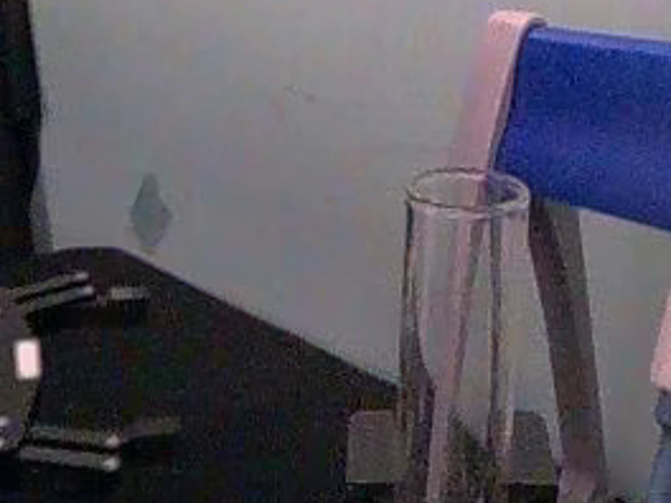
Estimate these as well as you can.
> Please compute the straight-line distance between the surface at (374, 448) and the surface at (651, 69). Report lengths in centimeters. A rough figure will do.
26 cm
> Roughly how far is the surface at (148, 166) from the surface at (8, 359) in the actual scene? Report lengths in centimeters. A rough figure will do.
48 cm
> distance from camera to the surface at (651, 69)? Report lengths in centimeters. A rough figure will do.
36 cm
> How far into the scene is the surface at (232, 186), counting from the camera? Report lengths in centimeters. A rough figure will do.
79 cm
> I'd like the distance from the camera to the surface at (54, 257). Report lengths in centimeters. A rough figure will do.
95 cm
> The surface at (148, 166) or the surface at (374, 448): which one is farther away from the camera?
the surface at (148, 166)
